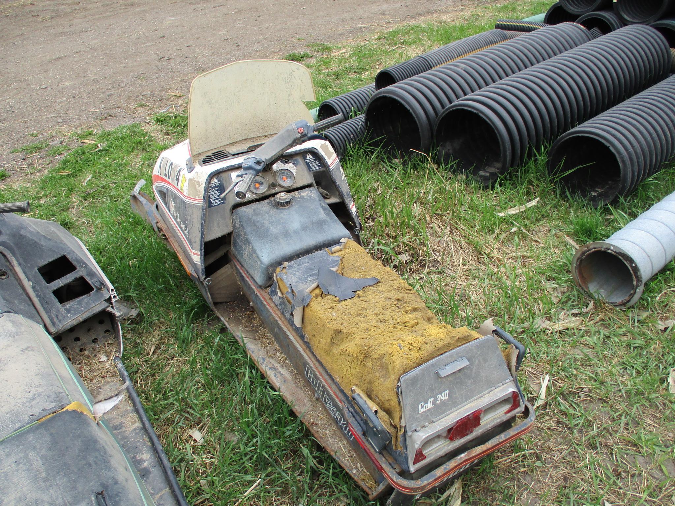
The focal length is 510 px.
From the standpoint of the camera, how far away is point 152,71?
8.47m

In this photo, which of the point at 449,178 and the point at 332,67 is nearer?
the point at 449,178

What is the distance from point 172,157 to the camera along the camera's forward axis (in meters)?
3.29

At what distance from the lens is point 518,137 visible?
404 cm

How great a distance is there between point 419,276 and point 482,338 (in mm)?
1565

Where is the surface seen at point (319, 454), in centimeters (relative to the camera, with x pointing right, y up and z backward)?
(-9, -101, -254)

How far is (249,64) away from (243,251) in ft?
3.83

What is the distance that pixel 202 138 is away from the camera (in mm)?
3064

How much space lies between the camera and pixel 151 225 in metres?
4.25

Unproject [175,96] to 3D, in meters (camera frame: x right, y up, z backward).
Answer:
(-2.39, 2.32, -7.47)

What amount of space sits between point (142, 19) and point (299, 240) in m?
10.8

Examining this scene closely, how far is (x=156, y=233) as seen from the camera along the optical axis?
4.03 m

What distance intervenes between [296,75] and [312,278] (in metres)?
1.46

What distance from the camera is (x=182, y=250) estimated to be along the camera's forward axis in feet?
11.0

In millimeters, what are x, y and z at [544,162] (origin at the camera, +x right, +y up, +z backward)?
(1740, 756, -4238)

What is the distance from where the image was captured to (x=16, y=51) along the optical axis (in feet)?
31.9

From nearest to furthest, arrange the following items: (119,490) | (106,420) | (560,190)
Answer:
(119,490) → (106,420) → (560,190)

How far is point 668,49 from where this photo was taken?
5059 millimetres

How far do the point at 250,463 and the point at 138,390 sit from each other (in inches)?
36.3

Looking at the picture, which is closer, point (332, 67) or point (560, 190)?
point (560, 190)

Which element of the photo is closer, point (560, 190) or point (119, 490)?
point (119, 490)

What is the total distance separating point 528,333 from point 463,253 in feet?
2.73

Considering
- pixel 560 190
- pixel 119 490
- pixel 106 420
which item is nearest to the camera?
pixel 119 490
